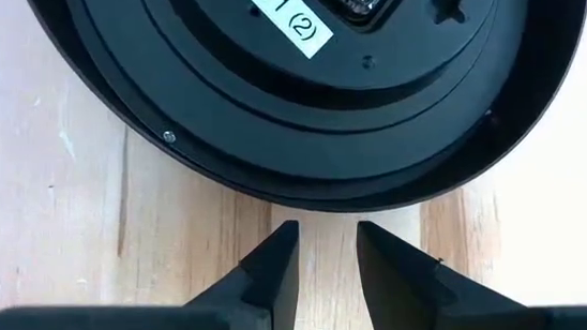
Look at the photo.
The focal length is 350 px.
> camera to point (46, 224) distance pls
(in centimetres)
I'd say 14.2 centimetres.
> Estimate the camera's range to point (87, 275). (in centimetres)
About 14.2 centimetres from the camera.
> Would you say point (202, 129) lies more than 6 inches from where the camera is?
Nope.
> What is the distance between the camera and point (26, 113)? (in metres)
Somewhere near 0.141 metres.
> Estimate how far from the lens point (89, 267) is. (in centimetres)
It's roughly 14.2 centimetres from the lens.
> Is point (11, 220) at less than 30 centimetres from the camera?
Yep.
